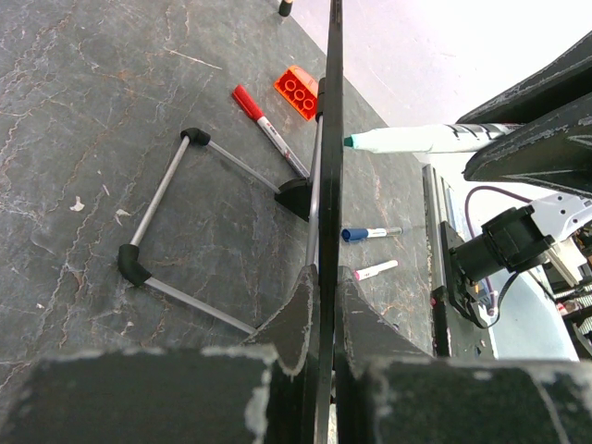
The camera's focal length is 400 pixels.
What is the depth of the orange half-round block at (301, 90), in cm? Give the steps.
Physical span ≈ 4.3 cm
Opposite edges: (290, 103), (313, 79)
Apparent span = sqrt((313 - 290)^2 + (103 - 79)^2) = 33 px
Distance = focal length * physical span / apparent span = 400 * 4.3 / 33 = 52.1 cm
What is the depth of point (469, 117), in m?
0.153
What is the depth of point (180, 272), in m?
0.258
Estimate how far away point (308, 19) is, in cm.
72.4
